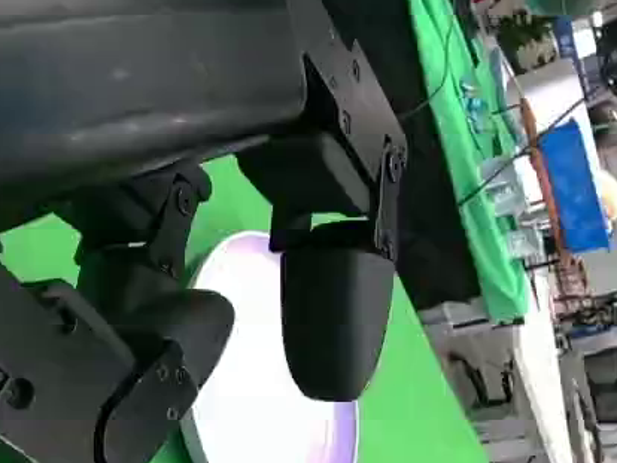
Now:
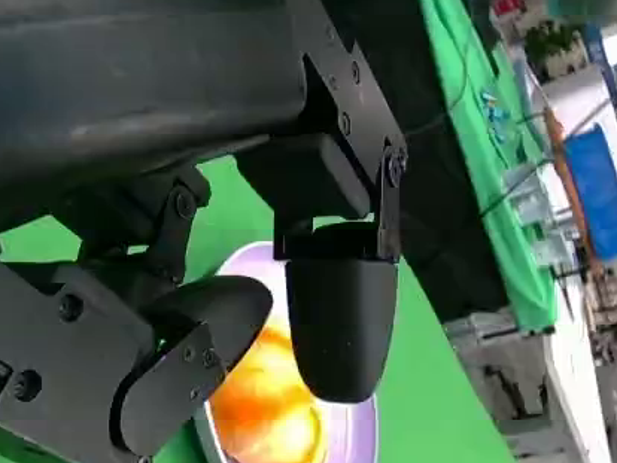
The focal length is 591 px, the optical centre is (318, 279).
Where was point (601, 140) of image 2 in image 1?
[576, 135]
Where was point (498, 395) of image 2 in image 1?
[462, 381]
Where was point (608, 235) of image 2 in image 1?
[579, 229]
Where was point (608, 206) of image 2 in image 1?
[581, 200]
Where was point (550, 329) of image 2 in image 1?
[519, 320]
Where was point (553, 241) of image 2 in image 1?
[525, 233]
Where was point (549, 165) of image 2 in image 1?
[524, 158]
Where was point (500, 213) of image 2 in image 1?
[475, 204]
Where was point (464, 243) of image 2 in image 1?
[439, 233]
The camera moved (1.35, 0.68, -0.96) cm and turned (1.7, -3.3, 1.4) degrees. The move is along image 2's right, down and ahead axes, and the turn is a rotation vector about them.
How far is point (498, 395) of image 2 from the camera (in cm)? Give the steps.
Match in image 1: (462, 381)
Lens distortion: small
Corrected for the turn = (462, 381) rotated by (-1.7, 3.3, -1.4) degrees = (502, 397)
Shift in x = 502 − 498 = 4 px, too small to triangulate
Depth by eye ≈ 334.5 cm
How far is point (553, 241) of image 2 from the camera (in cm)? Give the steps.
Match in image 1: (525, 233)
Lens distortion: small
Corrected for the turn = (525, 233) rotated by (-1.7, 3.3, -1.4) degrees = (563, 244)
Shift in x = 563 − 553 = 10 px
Pixels from centre = 563 − 318 = 245 px
Depth = (focal length × move right − pixels from centre × move ahead) / shift = (591 × 1.35 − 245 × (-0.96)) / 10 = (797.85 − (-235.2)) / 10 = 1033.05 / 10 = 103.3 cm
